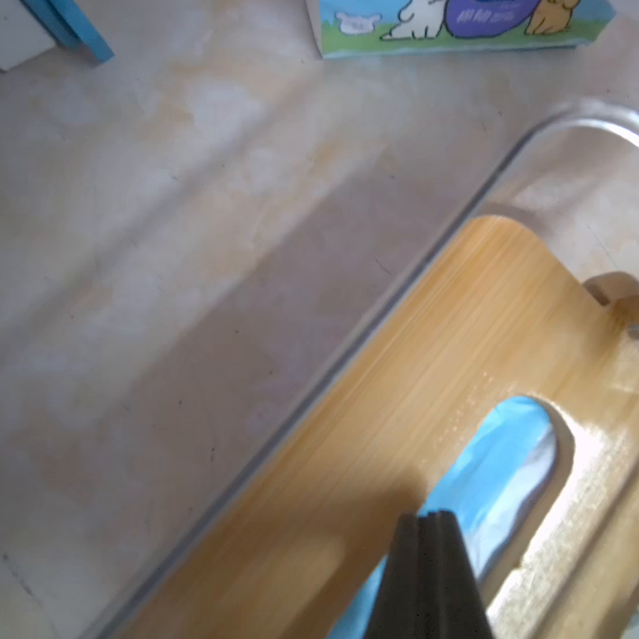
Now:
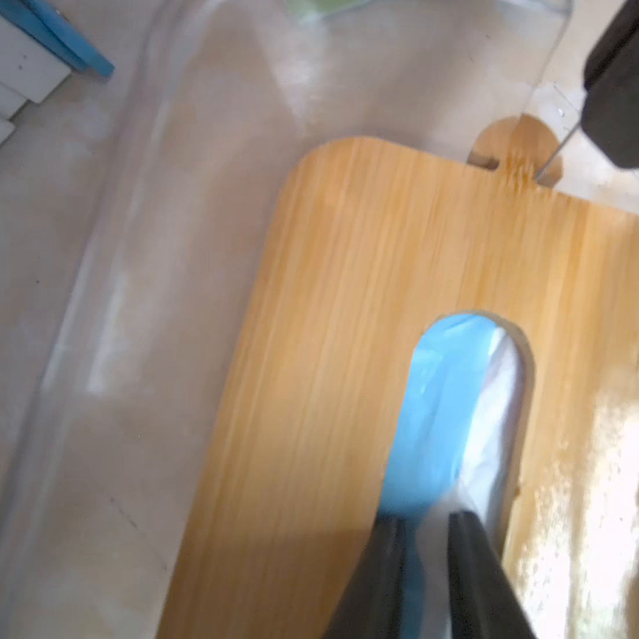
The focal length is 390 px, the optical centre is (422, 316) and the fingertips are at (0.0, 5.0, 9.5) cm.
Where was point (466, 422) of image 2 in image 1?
[500, 485]
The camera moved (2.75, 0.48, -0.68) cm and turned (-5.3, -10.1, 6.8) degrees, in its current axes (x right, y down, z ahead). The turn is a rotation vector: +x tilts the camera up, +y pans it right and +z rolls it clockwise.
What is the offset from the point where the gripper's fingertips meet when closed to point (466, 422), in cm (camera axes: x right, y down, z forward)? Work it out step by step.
Match in image 1: (500, 485)
Lens distortion: small
Corrected for the turn = (500, 485) rotated by (5.3, 10.1, -6.8) degrees = (589, 437)
Disparity in x = 589 - 466 = 123 px
Pixels from centre = 589 - 422 = 167 px
Depth = (focal length · move right - pixels from centre · move ahead) / disparity = (390 · 2.75 - 167 · (-0.68)) / 123 = (1072.5 - (-113.56)) / 123 = 1186.06 / 123 = 9.6 cm
Right of the camera ≈ 1.1 cm
Down from the camera ≈ 2.4 cm
Offset = (right, down, depth) - fingertips = (1.1, 2.4, 9.6) - (0.0, 5.0, 9.5) = (1.1, -2.6, 0.1) cm
Would closing now pinch that exact spot? no
